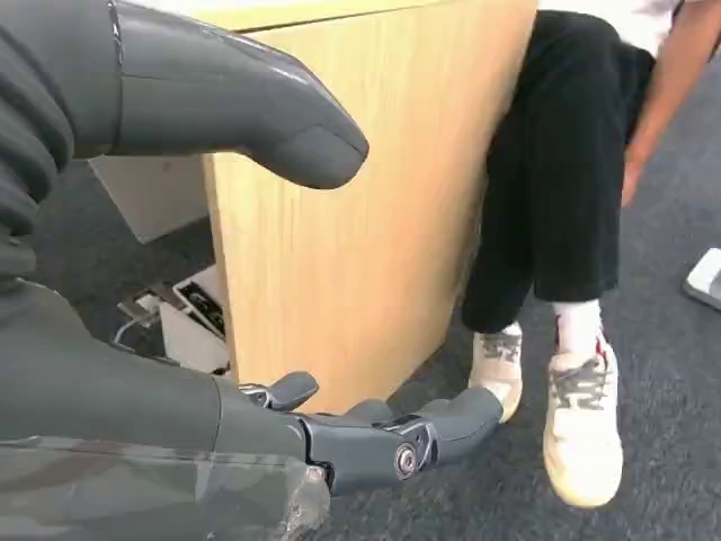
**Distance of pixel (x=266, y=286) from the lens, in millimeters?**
The camera is 480 mm from pixel (x=266, y=286).

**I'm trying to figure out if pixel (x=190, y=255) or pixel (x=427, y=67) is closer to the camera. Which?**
The closer one is pixel (x=427, y=67).

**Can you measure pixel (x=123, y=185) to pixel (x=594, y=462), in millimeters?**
Estimated: 1127 mm.

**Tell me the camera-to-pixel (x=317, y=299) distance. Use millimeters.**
The camera is 568 mm from pixel (x=317, y=299).

